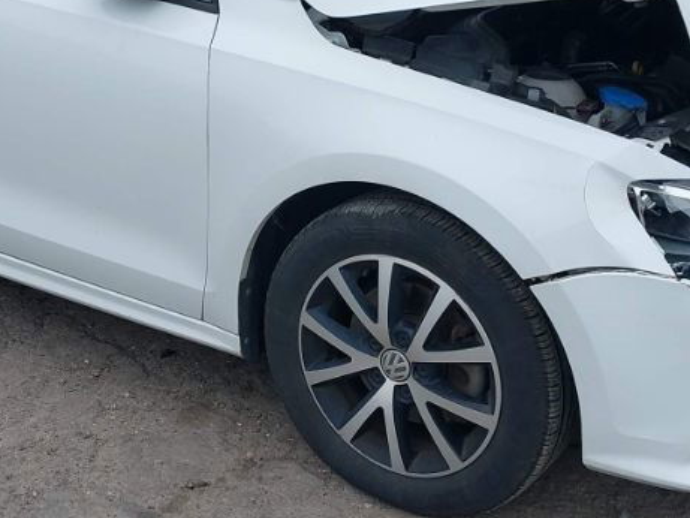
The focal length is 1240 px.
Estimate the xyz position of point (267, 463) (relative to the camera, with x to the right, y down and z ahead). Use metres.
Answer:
(-0.20, 0.52, 3.25)

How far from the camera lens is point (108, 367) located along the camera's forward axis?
12.1ft

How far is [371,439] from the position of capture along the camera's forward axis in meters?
3.03

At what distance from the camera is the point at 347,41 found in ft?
9.54

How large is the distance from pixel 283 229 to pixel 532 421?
77 centimetres

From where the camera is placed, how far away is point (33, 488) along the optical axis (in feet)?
10.2

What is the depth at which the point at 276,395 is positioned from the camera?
3578 mm

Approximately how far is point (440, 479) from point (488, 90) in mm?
893

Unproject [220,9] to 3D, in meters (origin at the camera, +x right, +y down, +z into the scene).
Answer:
(-0.30, -0.61, 2.99)

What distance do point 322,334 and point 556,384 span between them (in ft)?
1.90

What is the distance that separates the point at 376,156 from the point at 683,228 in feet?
2.16

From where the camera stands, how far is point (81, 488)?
10.3 feet

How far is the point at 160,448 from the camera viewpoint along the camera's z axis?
330 centimetres

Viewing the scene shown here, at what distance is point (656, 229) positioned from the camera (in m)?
2.56

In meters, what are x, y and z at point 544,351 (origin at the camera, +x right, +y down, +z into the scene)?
(0.41, 0.19, 2.65)

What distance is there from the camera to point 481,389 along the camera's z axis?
9.22ft

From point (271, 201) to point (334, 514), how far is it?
765mm

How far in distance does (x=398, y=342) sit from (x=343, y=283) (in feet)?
0.60
